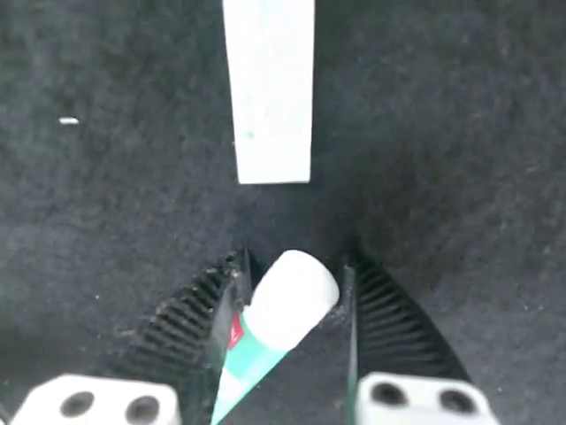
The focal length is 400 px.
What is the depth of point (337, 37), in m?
0.088
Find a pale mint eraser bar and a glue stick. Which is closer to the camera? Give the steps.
Pale mint eraser bar: pixel (270, 33), depth: about 8.8 cm
Glue stick: pixel (295, 294), depth: about 11.9 cm
Compare the depths: 8.8 < 11.9
Closer to the camera: pale mint eraser bar
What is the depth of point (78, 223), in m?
0.118
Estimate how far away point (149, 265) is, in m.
0.126
